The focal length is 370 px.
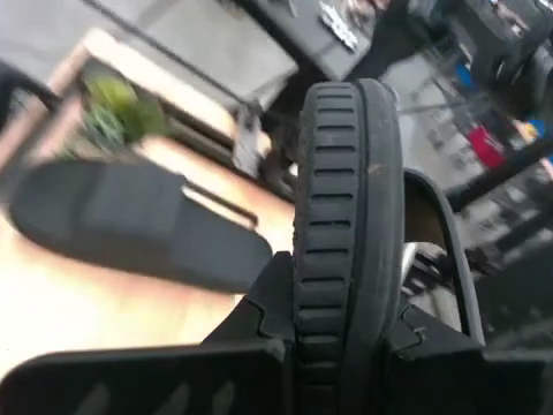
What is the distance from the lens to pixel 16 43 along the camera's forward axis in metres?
1.653

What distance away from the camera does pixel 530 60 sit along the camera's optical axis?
0.345 meters

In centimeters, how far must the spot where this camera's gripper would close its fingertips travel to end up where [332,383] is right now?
4.7

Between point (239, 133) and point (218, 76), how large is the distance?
1.883 m

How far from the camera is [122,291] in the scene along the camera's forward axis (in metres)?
0.316

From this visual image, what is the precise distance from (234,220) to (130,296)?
0.133 metres

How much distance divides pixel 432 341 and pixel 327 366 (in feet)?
0.059

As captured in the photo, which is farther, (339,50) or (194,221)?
(339,50)

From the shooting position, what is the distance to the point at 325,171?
0.239 ft

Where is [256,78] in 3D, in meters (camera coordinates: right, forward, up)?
(-0.150, 2.820, 0.967)

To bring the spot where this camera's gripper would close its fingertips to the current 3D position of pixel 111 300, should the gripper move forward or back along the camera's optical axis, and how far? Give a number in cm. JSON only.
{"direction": "forward", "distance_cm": 19.7}

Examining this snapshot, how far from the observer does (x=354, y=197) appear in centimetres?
7.0

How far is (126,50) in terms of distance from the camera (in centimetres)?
72.4

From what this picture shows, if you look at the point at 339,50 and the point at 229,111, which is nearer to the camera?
the point at 229,111

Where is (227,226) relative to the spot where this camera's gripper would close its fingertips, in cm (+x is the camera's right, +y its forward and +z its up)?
(-6.5, 28.4, 0.0)

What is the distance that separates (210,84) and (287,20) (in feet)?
5.004

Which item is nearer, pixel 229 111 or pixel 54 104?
pixel 54 104

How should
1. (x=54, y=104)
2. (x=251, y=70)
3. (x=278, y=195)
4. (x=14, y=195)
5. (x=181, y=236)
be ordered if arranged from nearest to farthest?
(x=14, y=195) < (x=181, y=236) < (x=54, y=104) < (x=278, y=195) < (x=251, y=70)

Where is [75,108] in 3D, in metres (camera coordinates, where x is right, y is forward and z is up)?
(-0.302, 0.568, 0.148)

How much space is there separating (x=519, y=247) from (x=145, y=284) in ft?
3.085

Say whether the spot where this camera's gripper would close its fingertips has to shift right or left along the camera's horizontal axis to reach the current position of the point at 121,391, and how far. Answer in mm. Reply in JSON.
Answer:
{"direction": "left", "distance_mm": 29}

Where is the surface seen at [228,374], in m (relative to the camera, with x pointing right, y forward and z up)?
(-0.005, 0.035, -0.016)

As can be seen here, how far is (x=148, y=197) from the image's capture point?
1.041 feet

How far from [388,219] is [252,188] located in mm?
705

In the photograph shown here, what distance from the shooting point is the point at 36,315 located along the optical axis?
269mm

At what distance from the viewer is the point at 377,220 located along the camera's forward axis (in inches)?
2.70

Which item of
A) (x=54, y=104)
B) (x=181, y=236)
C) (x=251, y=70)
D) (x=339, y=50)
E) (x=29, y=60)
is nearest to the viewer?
(x=181, y=236)
